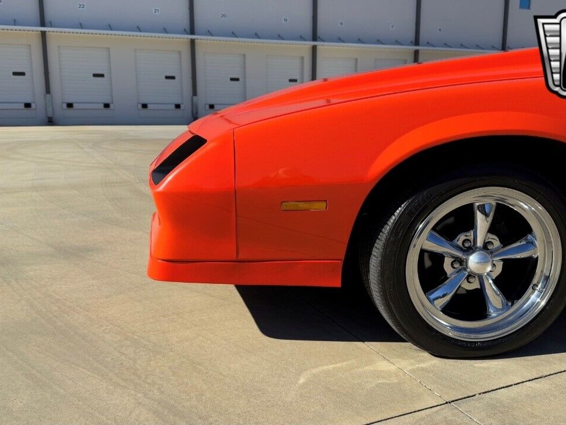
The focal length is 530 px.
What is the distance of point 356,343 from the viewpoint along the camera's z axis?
2.38 m

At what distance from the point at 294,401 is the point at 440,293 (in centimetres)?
77

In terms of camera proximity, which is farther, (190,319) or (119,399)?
(190,319)

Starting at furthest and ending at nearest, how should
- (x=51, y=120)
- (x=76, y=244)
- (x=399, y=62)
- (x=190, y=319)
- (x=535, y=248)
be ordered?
1. (x=399, y=62)
2. (x=51, y=120)
3. (x=76, y=244)
4. (x=190, y=319)
5. (x=535, y=248)

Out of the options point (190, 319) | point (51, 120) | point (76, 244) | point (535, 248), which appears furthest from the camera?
point (51, 120)

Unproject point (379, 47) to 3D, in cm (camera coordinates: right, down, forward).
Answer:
(495, -847, 2743)

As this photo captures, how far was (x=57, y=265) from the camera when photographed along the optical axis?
11.2ft

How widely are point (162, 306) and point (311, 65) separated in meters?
25.7

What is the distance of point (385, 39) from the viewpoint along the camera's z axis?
27.7 m

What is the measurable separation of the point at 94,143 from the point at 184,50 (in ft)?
45.7

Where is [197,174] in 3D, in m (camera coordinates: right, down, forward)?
(-0.33, -0.15, 2.06)

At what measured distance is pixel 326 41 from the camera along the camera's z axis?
2689 cm

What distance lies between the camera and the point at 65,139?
1356 cm

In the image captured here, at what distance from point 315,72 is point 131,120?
9498 millimetres

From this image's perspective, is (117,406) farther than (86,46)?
No

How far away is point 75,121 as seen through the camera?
23717 millimetres

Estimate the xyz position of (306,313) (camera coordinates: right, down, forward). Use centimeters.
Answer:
(12, 51, 272)

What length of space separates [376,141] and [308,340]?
96 cm

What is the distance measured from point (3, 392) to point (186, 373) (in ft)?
2.22

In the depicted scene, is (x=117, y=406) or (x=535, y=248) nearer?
(x=117, y=406)

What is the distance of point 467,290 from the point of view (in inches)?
92.9

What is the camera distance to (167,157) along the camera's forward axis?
2585 mm

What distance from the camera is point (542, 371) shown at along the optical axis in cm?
215
